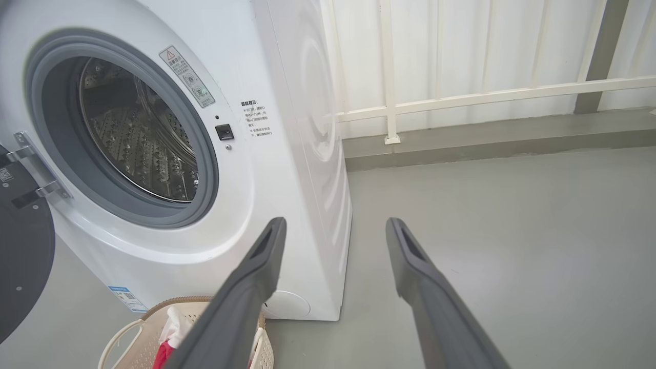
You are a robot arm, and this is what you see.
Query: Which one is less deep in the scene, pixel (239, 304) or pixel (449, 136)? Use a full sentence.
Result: Between pixel (239, 304) and pixel (449, 136), the one more in the foreground is pixel (239, 304).
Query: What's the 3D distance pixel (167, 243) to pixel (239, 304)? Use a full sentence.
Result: The Euclidean distance from pixel (167, 243) to pixel (239, 304) measures 0.540 m.
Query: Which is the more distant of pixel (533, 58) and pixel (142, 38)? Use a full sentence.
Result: Of the pair pixel (533, 58) and pixel (142, 38), the one farther out is pixel (533, 58).
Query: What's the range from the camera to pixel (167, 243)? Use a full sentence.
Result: As far as I can tell, pixel (167, 243) is 0.511 m from the camera.
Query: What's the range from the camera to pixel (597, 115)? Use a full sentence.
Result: The range from the camera to pixel (597, 115) is 1.036 m.
